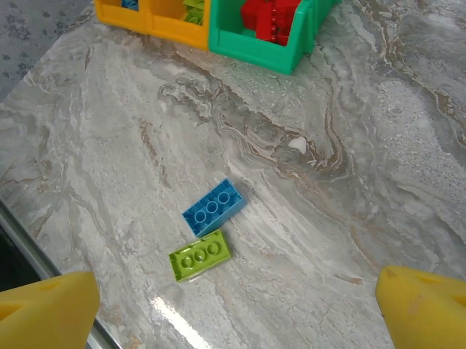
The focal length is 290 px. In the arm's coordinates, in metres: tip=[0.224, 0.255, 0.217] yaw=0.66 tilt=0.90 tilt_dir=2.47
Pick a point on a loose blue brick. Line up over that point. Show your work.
Loose blue brick: pixel (212, 207)
Going straight down, the gripper lands at: (298, 294)
Gap right in the image ≈ -0.080 m
Gap up in the image ≈ 0.090 m
Image right, in the arm's axes = (cos(yaw), sin(yaw)) = (cos(0.66), sin(0.66)) = (0.790, 0.613)
Image up, in the arm's axes = (-sin(yaw), cos(yaw)) = (-0.613, 0.790)
Move = gap right × image right + gap up × image up = -0.080 × (0.790, 0.613) + 0.090 × (-0.613, 0.790) = (-0.118, 0.022) m
Target = tip + move = (0.224, 0.255) + (-0.118, 0.022) = (0.106, 0.277) m
Length of the move = √((-0.118)² + 0.022²) = 0.120 m
Lined up already (within 0.02 m)? 0.120 ≥ 0.02, so no
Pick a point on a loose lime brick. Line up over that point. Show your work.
Loose lime brick: pixel (199, 255)
Going straight down, the gripper lands at: (298, 294)
Gap right in the image ≈ -0.098 m
Gap up in the image ≈ 0.040 m
Image right, in the arm's axes = (cos(yaw), sin(yaw)) = (cos(0.66), sin(0.66)) = (0.790, 0.613)
Image up, in the arm's axes = (-sin(yaw), cos(yaw)) = (-0.613, 0.790)
Move = gap right × image right + gap up × image up = -0.098 × (0.790, 0.613) + 0.040 × (-0.613, 0.790) = (-0.102, -0.028) m
Target = tip + move = (0.224, 0.255) + (-0.102, -0.028) = (0.122, 0.227) m
Length of the move = √((-0.102)² + (-0.028)²) = 0.106 m
Lined up already (within 0.02 m)? 0.106 ≥ 0.02, so no
